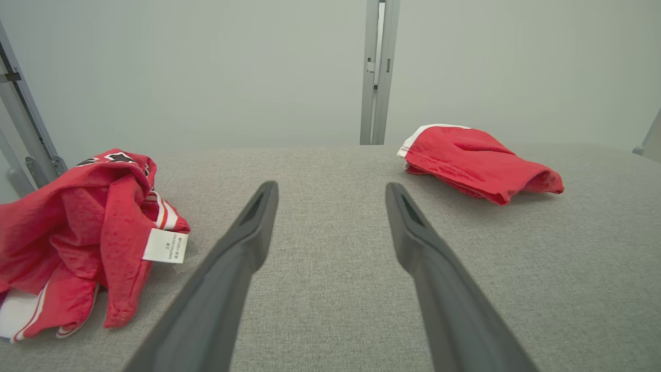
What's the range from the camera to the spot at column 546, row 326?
approx. 218 mm
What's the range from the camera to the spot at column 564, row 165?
approx. 450 mm
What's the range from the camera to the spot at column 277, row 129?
approx. 813 mm
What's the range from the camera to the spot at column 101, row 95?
approx. 725 mm
